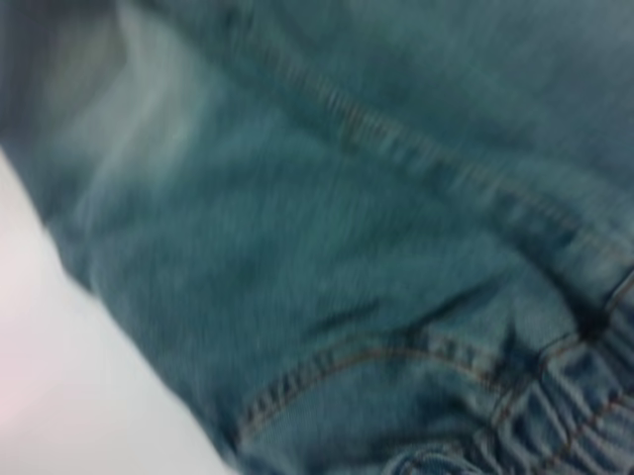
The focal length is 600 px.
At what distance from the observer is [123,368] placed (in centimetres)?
30.3

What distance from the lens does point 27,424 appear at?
31.1 centimetres

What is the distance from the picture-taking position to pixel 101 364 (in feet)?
1.014

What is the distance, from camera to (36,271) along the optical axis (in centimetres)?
34.5

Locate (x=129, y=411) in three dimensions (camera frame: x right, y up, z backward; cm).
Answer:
(-9.4, -8.4, -29.3)

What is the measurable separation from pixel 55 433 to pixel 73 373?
0.030 meters

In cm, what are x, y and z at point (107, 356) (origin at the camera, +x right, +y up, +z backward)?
(-11.0, -6.0, -30.9)

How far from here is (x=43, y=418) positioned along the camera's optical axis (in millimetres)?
309

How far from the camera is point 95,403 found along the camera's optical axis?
30.2 centimetres

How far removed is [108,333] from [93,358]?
0.57 inches

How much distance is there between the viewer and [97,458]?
0.942 ft

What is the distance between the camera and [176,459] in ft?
0.890

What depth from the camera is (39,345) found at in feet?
1.073

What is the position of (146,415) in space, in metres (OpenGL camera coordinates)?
(-0.084, -0.084, -0.288)

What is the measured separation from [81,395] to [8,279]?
0.093m
